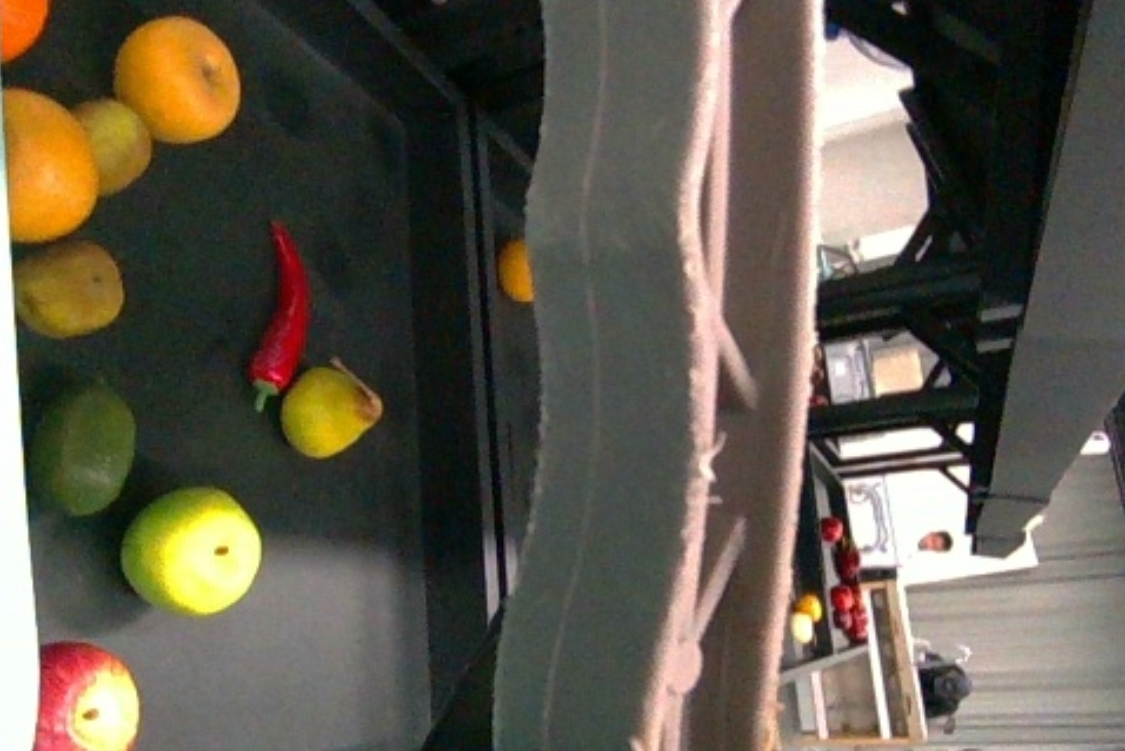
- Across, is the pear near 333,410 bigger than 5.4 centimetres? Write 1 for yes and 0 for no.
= 1
